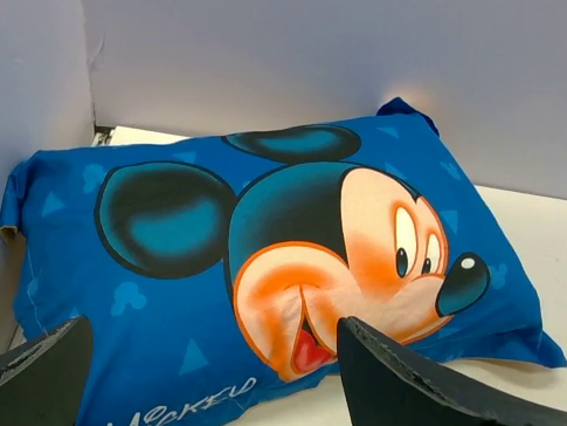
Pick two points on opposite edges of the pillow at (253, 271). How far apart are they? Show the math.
Actual size ≈ 60.2 cm
Endpoints: (23, 330), (489, 211)
Apparent size = sqrt((489 - 23)^2 + (330 - 211)^2) = 481 px
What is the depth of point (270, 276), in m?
0.473
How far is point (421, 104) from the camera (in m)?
0.790
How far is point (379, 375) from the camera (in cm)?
10.7
